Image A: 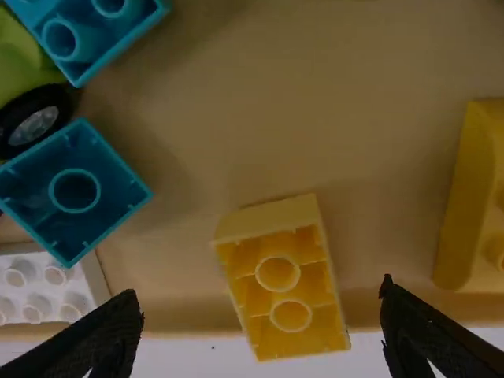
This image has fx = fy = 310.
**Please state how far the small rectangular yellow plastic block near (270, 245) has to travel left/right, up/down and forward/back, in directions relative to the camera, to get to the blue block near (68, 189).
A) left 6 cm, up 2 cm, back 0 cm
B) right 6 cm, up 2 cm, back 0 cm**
A) left 6 cm, up 2 cm, back 0 cm

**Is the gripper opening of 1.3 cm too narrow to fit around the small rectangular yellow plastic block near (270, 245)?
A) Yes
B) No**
A) Yes

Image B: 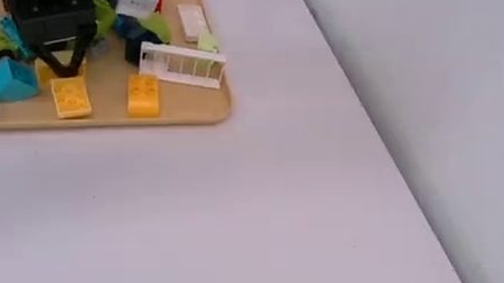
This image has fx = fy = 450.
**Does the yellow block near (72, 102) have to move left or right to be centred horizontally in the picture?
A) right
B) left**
A) right

